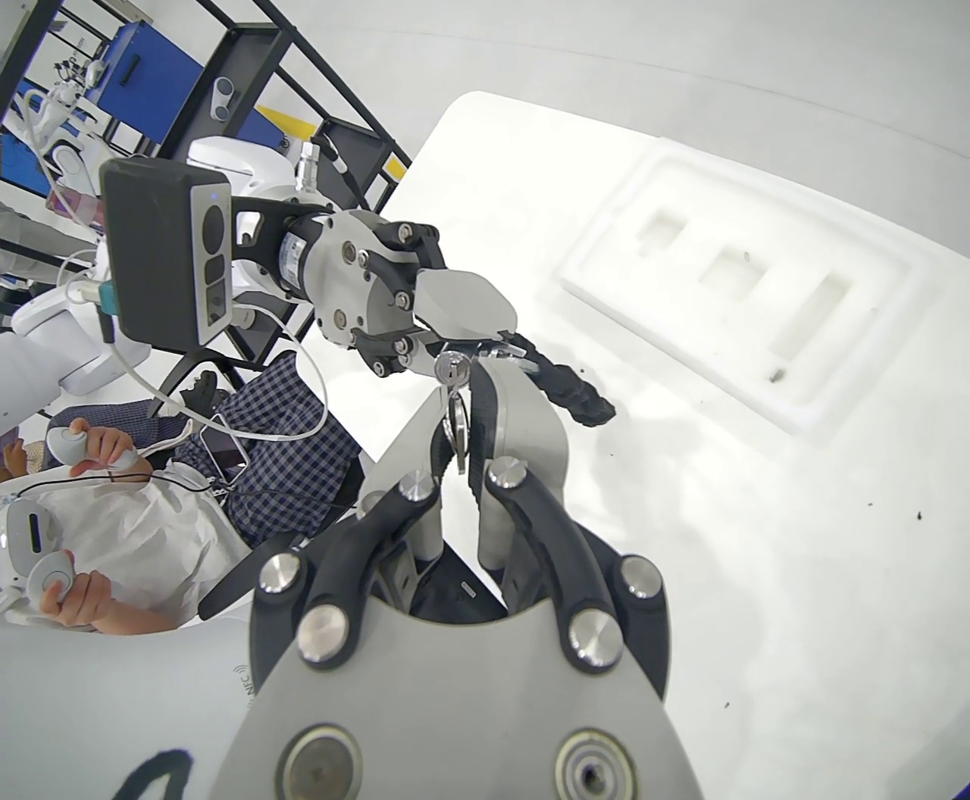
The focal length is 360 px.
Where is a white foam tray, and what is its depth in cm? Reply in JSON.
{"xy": [762, 282], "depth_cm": 36.1}
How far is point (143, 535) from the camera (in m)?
0.618
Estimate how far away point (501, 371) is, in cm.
11.6
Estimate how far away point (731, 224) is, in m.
0.382
